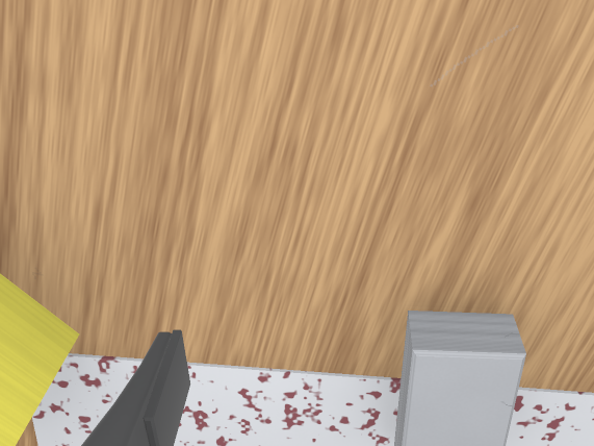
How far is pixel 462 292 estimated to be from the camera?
18.4 centimetres

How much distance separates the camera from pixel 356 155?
0.542ft

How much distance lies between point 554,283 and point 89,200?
0.433 feet

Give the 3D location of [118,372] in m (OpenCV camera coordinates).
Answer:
(-0.056, 0.047, 0.207)

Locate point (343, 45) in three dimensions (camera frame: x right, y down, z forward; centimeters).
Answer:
(1.1, -4.2, 15.1)

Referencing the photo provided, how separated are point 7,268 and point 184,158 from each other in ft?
0.214

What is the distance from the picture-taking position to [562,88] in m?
0.152

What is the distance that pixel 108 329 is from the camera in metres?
0.201

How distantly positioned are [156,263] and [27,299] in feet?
0.134

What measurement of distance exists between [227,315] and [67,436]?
7.8cm

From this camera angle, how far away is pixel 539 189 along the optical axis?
0.165 meters

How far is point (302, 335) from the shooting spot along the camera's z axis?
0.196 meters

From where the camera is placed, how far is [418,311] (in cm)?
18.5

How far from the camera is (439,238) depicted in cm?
17.5
